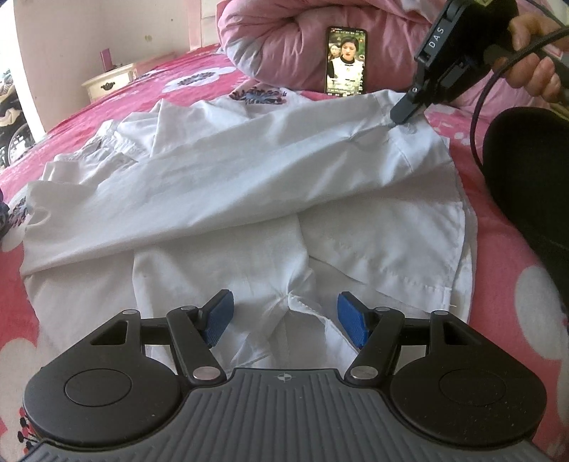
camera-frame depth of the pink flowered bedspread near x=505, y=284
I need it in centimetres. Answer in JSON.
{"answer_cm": 15.9}
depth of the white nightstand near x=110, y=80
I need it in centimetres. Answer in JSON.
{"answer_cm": 107.5}
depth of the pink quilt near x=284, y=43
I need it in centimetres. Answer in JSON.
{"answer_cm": 39.0}
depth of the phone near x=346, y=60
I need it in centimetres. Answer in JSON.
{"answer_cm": 38.8}
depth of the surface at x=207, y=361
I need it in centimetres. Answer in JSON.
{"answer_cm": 6.6}
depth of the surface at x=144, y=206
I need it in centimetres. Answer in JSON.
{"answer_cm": 22.3}
